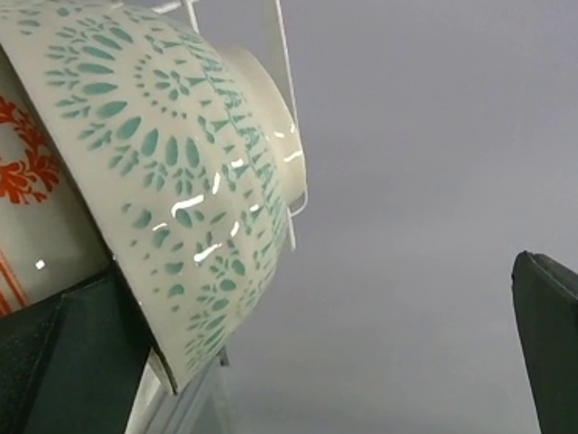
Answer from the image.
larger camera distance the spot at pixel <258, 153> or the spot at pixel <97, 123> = the spot at pixel <258, 153>
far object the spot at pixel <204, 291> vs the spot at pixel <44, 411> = the spot at pixel <204, 291>
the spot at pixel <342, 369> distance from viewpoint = 0.691 m
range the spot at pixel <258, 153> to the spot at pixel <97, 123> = 0.038 m
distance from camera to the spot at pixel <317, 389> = 0.721 m
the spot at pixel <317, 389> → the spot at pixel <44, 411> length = 0.646 m
